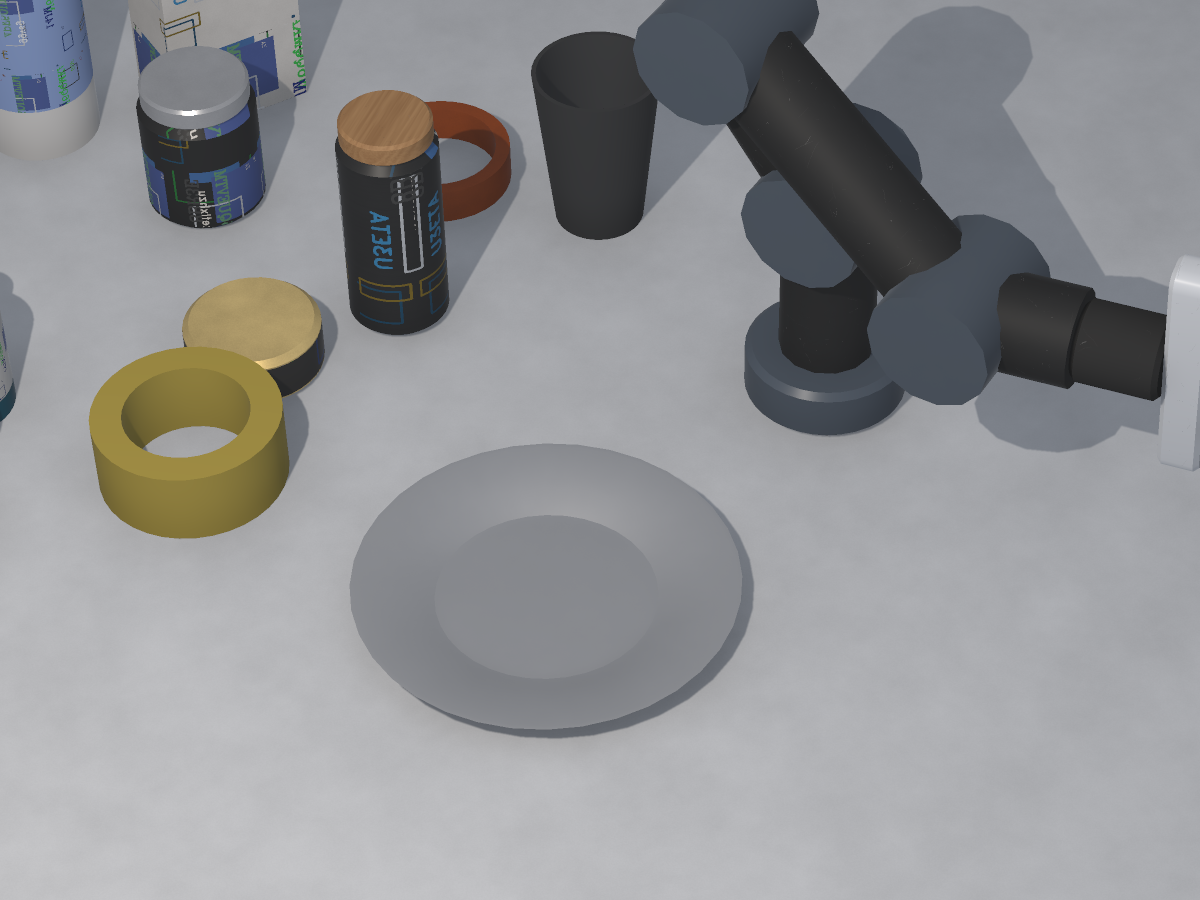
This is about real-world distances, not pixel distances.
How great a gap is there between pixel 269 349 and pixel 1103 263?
52.9 centimetres

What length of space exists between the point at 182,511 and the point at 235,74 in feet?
1.056

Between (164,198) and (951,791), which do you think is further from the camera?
(164,198)

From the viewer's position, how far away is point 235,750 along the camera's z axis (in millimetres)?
1859

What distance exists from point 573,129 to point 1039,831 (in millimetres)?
550

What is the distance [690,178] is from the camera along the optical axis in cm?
220.1

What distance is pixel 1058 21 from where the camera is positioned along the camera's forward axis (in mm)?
2313

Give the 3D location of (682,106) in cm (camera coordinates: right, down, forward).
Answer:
(4.7, -19.5, 191.7)

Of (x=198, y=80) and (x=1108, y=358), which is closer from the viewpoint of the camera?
(x=1108, y=358)

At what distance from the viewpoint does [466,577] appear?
76.53 inches

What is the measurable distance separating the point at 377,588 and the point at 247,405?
0.504 ft

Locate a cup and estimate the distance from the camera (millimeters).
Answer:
[595, 132], 2085 millimeters

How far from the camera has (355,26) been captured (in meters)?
2.324

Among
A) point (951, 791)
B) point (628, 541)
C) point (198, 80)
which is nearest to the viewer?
point (951, 791)

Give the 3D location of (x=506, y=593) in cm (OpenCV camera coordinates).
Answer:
(-5.3, 8.2, 193.4)

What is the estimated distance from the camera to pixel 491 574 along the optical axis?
1945 millimetres

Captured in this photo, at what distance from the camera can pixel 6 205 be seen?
219.5 centimetres

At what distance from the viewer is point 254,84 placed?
224.3 centimetres
